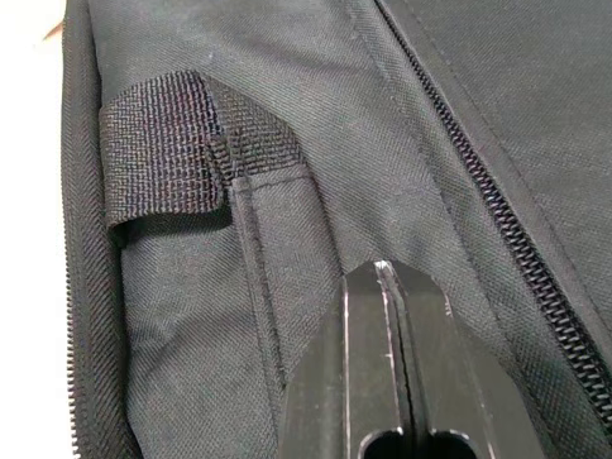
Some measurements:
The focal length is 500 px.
Quick one: depth of the spot at (335, 204)? A rough figure will do.
Answer: 0.11 m
What's the camera depth reading for the spot at (439, 19)? A rough figure will do.
Answer: 0.13 m
Is the spot at (210, 17) nearer to the camera than the spot at (133, 219), or the other way round?
Answer: The spot at (133, 219)
How much is the distance from the spot at (335, 204) to the spot at (309, 240)? A rough figure will do.
Answer: 0.01 m
